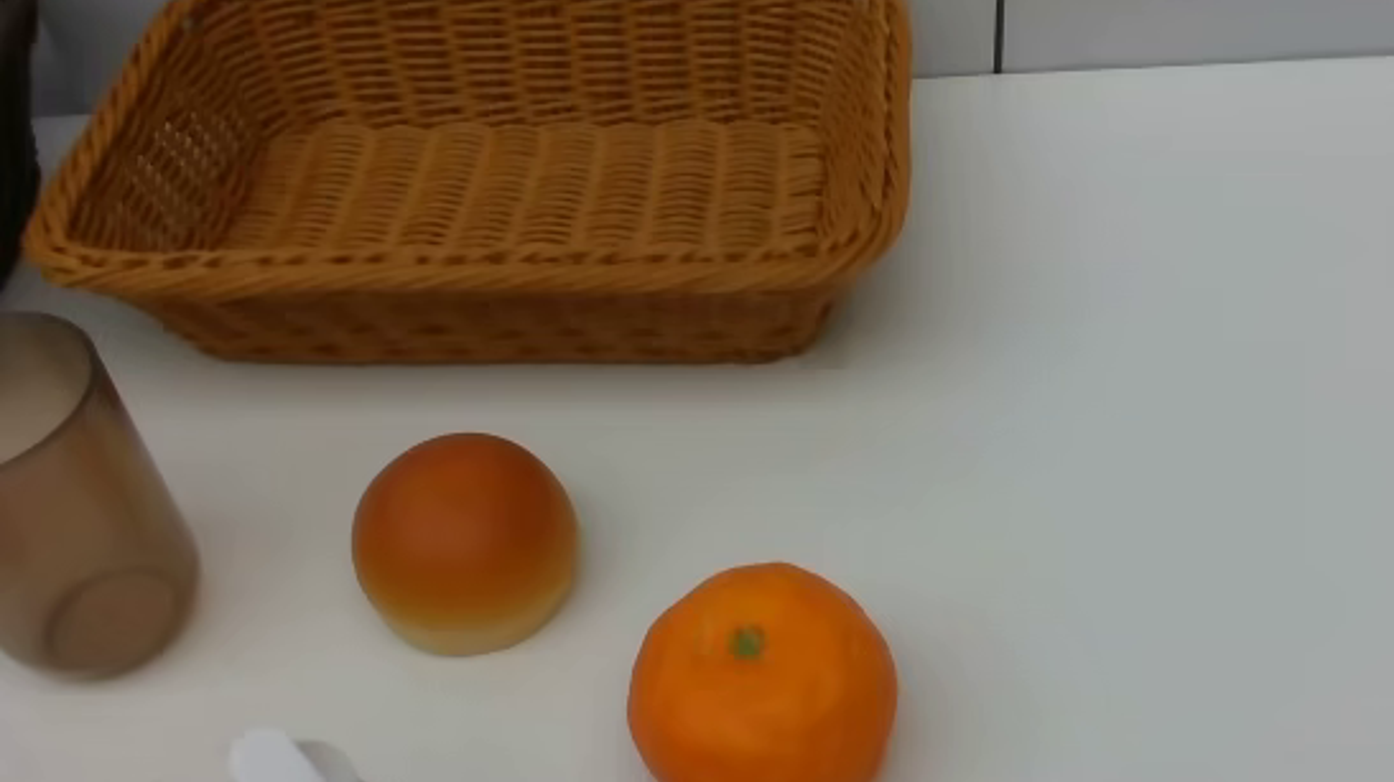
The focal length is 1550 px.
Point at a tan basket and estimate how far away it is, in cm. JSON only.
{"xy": [488, 136], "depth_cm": 65.2}
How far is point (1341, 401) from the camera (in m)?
0.539
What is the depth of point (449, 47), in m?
0.641
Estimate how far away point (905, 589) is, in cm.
49.0
